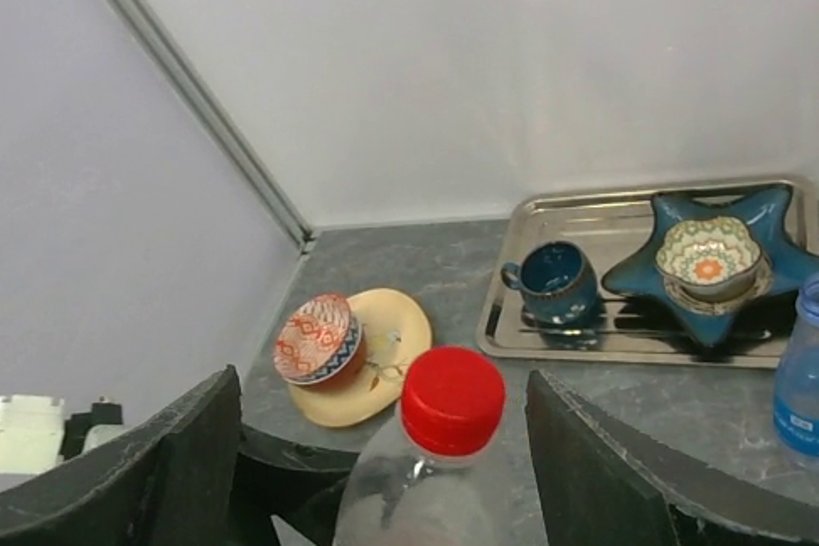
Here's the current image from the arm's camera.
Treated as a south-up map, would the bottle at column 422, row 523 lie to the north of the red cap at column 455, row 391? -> yes
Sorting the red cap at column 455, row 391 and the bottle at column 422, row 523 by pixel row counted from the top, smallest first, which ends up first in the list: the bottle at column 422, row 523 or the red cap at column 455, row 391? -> the red cap
